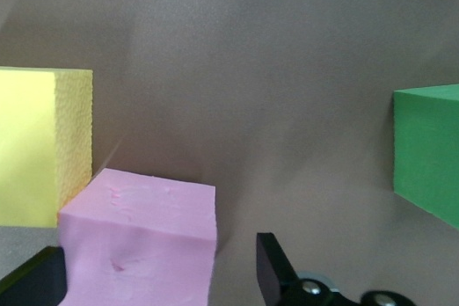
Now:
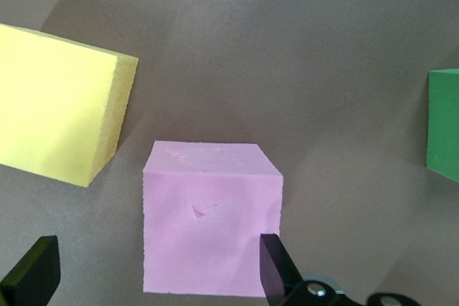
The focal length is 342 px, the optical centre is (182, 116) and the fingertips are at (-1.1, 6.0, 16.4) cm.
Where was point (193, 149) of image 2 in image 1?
[138, 186]
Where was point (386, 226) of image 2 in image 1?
[354, 254]
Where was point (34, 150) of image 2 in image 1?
out of view
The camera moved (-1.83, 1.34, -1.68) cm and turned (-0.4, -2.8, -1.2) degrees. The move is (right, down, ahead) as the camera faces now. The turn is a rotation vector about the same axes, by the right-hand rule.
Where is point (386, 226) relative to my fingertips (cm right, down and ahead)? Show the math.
In image 1: (354, 254)
Lens distortion: small
With the camera's turn undone = (354, 254) rotated by (0.4, 2.8, 1.2) degrees = (372, 259)
Shift in y = 259 − 226 = 33 px
Pixels from centre = 259 − 116 = 143 px
Depth = (focal length × move down − pixels from centre × move ahead) / shift = (342 × 1.34 − 143 × (-1.68)) / 33 = (458.28 − (-240.24)) / 33 = 698.52 / 33 = 21.2 cm
Right of the camera ≈ 12.8 cm
Down from the camera ≈ 6.9 cm
Offset = (right, down, depth) − fingertips = (12.8, 6.9, 21.2) − (-1.1, 6.0, 16.4) = (13.9, 0.9, 4.8) cm
Is that point where the fingertips would close? no
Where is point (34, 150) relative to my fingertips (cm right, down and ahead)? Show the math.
In image 1: out of view, so can't triangulate
Depth ≈ 15.1 cm
Right of the camera = (x − centre x) × depth / focal length = (34 − 182) × 15.1 / 342 = -6.5 cm
Down from the camera = (y − centre y) × depth / focal length = (150 − 116) × 15.1 / 342 = 1.5 cm
Offset = (right, down, depth) − fingertips = (-6.5, 1.5, 15.1) − (-1.1, 6.0, 16.4) = (-5.4, -4.5, -1.3) cm
Is that point where the fingertips would close? no
